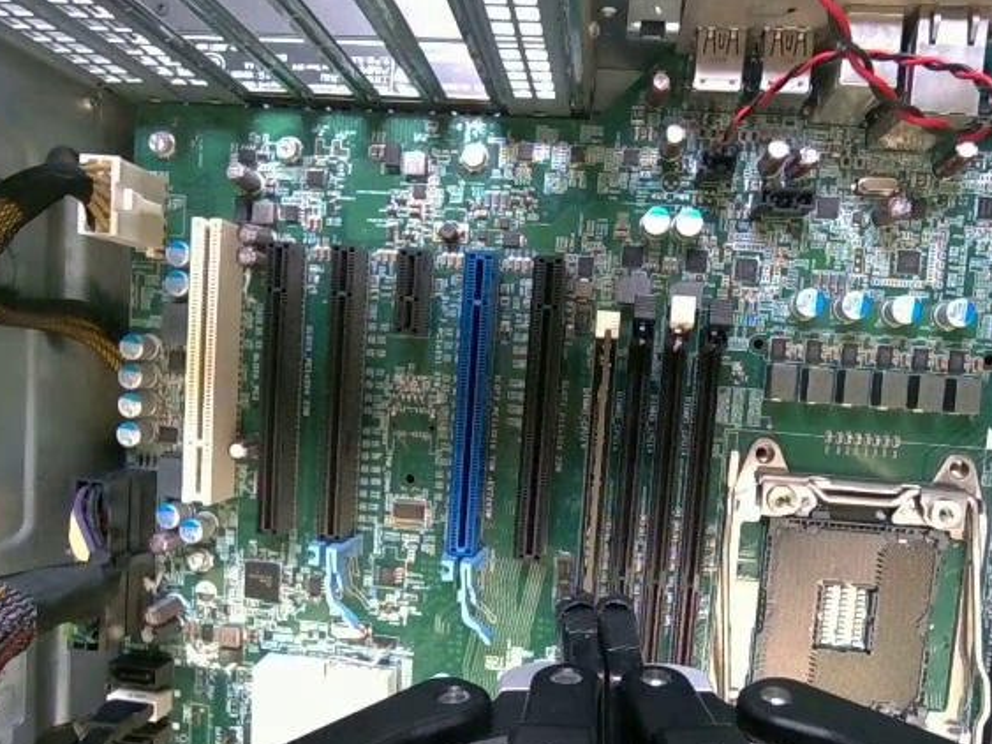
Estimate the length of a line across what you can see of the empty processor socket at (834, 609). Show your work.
Real size ≈ 4.9 cm
Edges: (762, 596), (927, 626)
Size in the image = √((927 − 762)² + (626 − 596)²) = 168 px
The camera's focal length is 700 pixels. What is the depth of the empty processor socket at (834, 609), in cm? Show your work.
Depth = focal length × real size ÷ size in the image = 700 × 4.9 ÷ 168 = 20.4 cm
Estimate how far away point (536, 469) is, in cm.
20.8
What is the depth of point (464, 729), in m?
0.097
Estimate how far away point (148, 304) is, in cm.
22.2
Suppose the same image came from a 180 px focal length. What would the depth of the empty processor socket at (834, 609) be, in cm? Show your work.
Depth = focal length × real size ÷ size in the image = 180 × 4.9 ÷ 168 = 5.3 cm
